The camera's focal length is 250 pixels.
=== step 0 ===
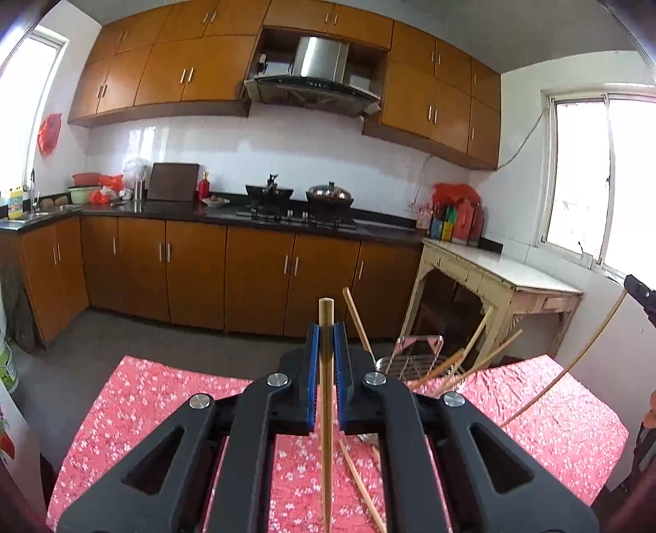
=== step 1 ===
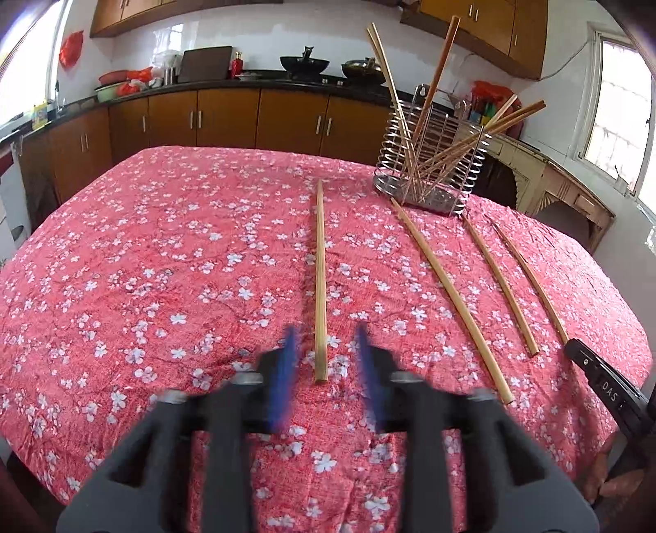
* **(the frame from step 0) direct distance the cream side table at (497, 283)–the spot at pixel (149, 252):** 176.9 centimetres.
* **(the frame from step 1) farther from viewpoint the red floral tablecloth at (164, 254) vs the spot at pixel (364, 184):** The spot at pixel (364, 184).
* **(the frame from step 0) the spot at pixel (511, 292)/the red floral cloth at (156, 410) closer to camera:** The red floral cloth at (156, 410).
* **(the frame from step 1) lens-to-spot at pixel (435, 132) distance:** 27.0 centimetres.
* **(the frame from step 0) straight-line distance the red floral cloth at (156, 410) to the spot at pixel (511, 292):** 107.1 centimetres.
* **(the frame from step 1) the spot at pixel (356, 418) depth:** 10.9 centimetres.
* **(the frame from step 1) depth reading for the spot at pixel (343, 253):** 21.1 centimetres.
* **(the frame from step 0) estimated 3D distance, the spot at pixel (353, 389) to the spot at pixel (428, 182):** 223.0 centimetres.
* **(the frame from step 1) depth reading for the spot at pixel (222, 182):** 28.1 centimetres.
